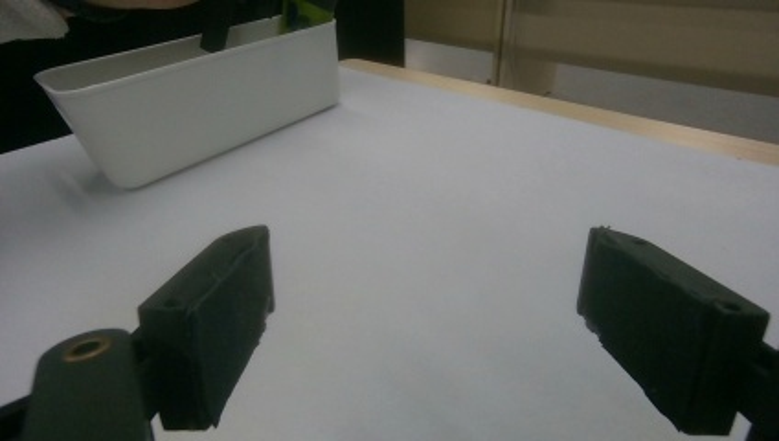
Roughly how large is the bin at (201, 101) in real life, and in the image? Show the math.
Physical span ≈ 25.8 cm
Opposite edges: (74, 132), (337, 71)
Span in pixels = √((337 − 74)² + (132 − 71)²) = 270 px
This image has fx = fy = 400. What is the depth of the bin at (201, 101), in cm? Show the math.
Distance = focal length × physical span ÷ span in pixels = 400 × 25.8 ÷ 270 = 38.2 cm
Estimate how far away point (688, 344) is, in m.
0.069
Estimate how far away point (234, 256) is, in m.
0.078
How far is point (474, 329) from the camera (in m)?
0.221
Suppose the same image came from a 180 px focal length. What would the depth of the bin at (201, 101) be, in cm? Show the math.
Distance = focal length × physical span ÷ span in pixels = 180 × 25.8 ÷ 270 = 17.2 cm
